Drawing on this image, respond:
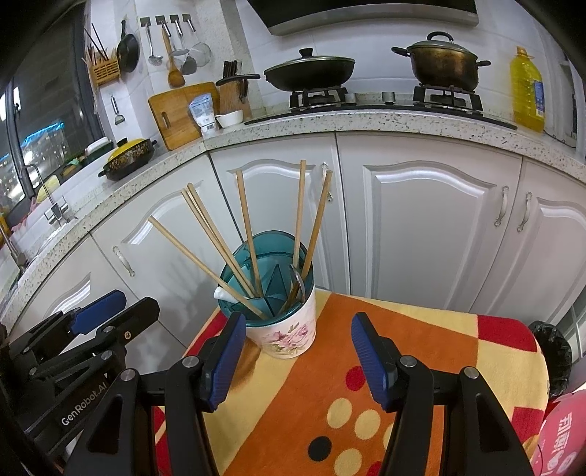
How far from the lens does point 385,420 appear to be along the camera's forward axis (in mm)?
207

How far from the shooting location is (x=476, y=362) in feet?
0.712

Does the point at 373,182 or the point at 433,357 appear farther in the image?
the point at 373,182

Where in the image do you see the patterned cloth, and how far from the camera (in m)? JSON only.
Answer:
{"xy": [330, 403], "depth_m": 0.243}

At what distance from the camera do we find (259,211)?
0.756 meters

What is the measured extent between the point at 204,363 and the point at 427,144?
19.90 inches

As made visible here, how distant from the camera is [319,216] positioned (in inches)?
8.23

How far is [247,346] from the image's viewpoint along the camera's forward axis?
13.16 inches

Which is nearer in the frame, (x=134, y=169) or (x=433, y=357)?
(x=433, y=357)

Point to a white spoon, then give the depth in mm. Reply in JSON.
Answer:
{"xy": [223, 293], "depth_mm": 245}

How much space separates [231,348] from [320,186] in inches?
21.44

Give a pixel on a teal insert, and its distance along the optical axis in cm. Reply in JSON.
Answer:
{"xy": [267, 256], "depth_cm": 31.1}

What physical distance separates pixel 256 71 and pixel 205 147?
67.1cm

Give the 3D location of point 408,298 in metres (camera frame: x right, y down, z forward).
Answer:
(0.381, 0.132, 0.686)

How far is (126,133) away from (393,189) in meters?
1.199

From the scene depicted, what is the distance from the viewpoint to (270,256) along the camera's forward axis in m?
0.310

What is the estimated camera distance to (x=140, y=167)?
2.402ft

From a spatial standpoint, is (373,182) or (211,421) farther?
(373,182)

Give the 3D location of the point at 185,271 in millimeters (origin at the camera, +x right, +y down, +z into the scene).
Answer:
(-372, 39, 699)

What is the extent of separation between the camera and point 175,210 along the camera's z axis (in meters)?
0.622
